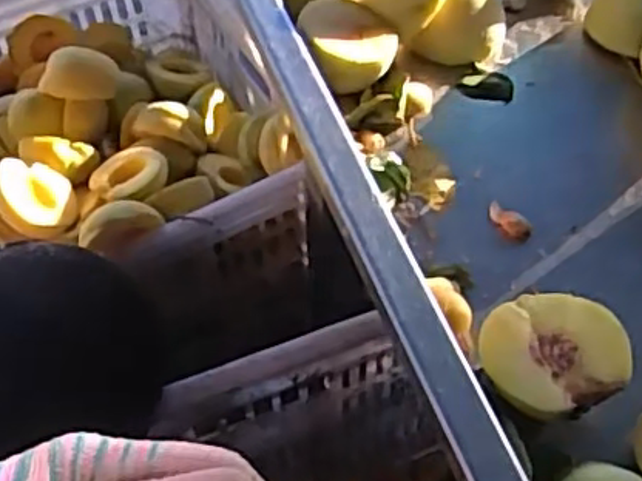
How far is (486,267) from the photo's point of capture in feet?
1.501

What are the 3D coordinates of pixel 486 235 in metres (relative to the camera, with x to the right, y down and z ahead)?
(0.090, -0.003, 0.470)

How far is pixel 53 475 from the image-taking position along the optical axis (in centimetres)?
22.9

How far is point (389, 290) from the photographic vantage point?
387 millimetres

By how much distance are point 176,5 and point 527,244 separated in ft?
1.874

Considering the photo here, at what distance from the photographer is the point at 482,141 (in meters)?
0.518

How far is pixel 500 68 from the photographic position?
1.842 ft

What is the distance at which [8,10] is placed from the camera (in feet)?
2.721

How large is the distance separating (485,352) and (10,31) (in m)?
0.635

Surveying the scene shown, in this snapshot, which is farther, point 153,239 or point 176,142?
point 176,142

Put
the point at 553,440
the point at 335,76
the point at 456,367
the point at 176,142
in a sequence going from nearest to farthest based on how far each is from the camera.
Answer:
the point at 456,367
the point at 553,440
the point at 335,76
the point at 176,142

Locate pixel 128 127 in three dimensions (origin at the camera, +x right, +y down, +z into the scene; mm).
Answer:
(-164, -96, 741)

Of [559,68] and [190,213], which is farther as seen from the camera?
[190,213]

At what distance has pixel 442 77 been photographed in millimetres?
549

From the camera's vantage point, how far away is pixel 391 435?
2.263ft

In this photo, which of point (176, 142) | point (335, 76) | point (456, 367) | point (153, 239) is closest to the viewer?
point (456, 367)

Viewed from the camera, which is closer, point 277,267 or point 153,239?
point 153,239

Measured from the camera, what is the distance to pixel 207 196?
67.7 cm

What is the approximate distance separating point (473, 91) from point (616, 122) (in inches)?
3.48

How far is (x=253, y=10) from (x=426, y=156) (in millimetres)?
135

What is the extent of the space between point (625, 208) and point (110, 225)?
1.148 ft

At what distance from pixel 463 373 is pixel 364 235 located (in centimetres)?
8.4

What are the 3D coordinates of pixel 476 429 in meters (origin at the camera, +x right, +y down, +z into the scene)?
(0.062, 0.076, 0.342)
